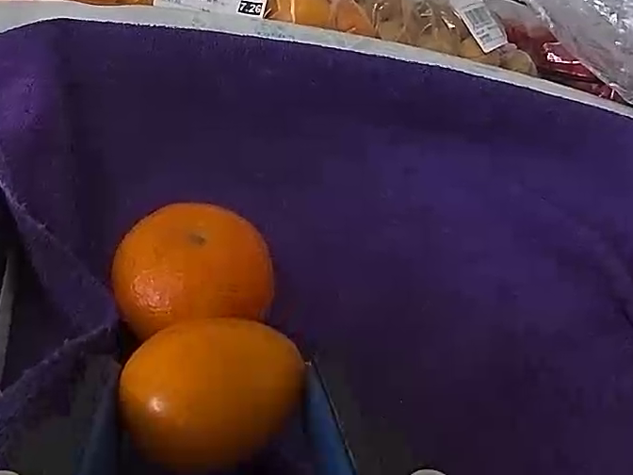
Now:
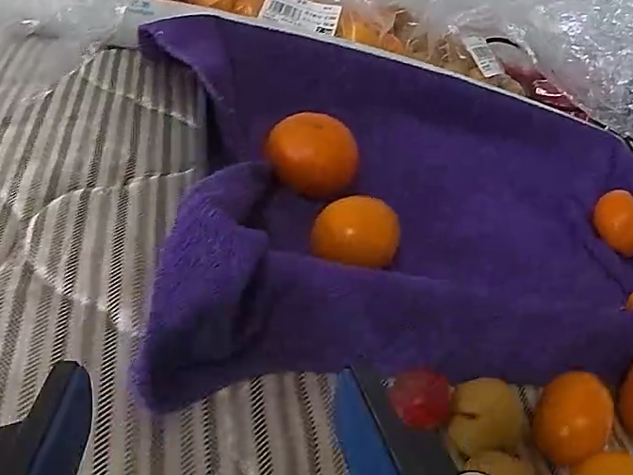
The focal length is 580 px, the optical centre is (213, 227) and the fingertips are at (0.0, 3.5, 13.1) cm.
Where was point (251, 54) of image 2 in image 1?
[121, 73]
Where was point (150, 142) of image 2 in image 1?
out of view
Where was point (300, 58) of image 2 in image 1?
[201, 68]
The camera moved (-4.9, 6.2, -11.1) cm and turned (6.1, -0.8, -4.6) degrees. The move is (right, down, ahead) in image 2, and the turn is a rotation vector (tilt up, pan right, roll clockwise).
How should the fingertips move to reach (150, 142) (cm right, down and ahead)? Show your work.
In image 1: out of view, so can't triangulate
Estimated depth ≈ 27.7 cm
Right of the camera = (x − centre x) × depth ÷ focal length = (150 − 213) × 27.7 ÷ 580 = -3.0 cm
Down from the camera = (y − centre y) × depth ÷ focal length = (142 − 227) × 27.7 ÷ 580 = -4.1 cm
Offset = (right, down, depth) − fingertips = (-3.0, -4.1, 27.7) − (0.0, 3.5, 13.1) = (-3.0, -7.6, 14.6) cm
Between the fingers? no
